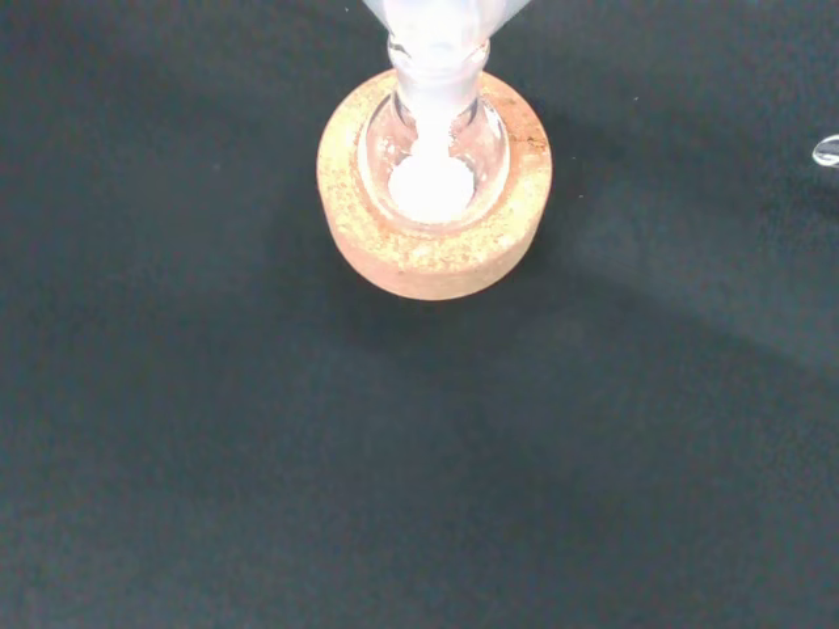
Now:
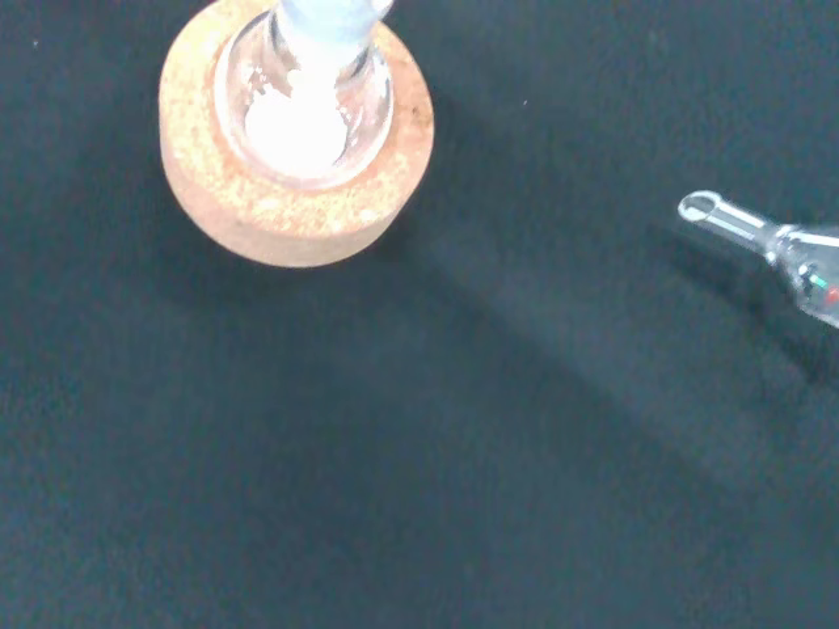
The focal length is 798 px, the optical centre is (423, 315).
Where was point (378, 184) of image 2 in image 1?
[509, 211]
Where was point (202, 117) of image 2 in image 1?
[354, 194]
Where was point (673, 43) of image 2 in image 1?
[774, 1]
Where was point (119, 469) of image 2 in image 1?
[350, 493]
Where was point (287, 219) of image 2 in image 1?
[438, 260]
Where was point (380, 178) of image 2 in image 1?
[511, 206]
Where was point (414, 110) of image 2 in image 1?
[529, 139]
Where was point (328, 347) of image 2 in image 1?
[498, 360]
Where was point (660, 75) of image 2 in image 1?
[767, 34]
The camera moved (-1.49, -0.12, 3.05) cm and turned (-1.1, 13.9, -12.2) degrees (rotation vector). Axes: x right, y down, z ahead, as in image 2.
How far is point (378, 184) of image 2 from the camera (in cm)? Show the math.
Same point in image 1: (509, 211)
Lens distortion: small
With the camera's turn undone = (509, 211) rotated by (1.1, -13.9, 12.2) degrees = (338, 195)
Parallax in x = 338 - 378 = -40 px
Pixels from centre = 338 - 423 = -85 px
Depth = (focal length * move right - pixels from centre * move ahead) / parallax = (798 * (-1.49) - (-85) * 3.05) / (-40) = (-1189.02 - (-259.25)) / (-40) = -929.77 / (-40) = 23.2 cm
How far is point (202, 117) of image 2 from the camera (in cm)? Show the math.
Same point in image 1: (354, 194)
Lens distortion: small
With the camera's turn undone = (354, 194) rotated by (1.1, -13.9, 12.2) degrees = (183, 138)
Parallax in y = 138 - 117 = 21 px
Pixels from centre = 138 - 315 = -177 px
Depth = (focal length * move down - pixels from centre * move ahead) / parallax = (798 * (-0.12) - (-177) * 3.05) / 21 = (-95.76 - (-539.85)) / 21 = 444.09 / 21 = 21.1 cm
